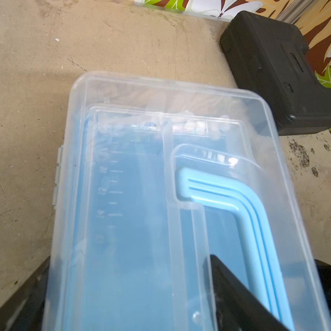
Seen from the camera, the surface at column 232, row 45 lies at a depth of 15.9 inches.
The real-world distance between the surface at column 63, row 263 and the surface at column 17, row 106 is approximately 7.7 inches.
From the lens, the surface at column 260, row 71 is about 14.3 inches away.
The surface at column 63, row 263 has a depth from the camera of 3.6 inches.
